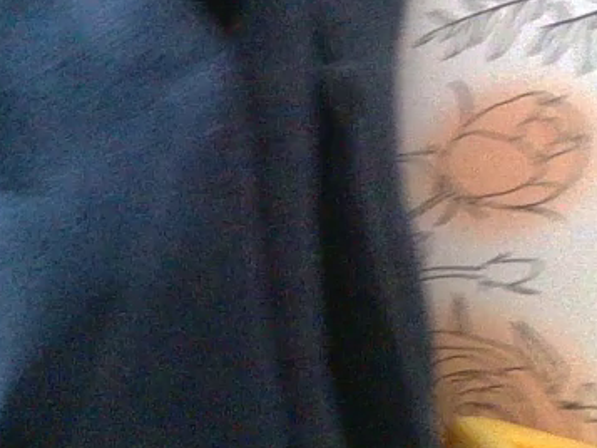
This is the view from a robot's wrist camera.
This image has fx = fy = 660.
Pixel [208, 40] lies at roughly 9 centimetres from the camera.
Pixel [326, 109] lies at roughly 10 centimetres from the camera.
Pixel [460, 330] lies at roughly 10 centimetres from the camera.
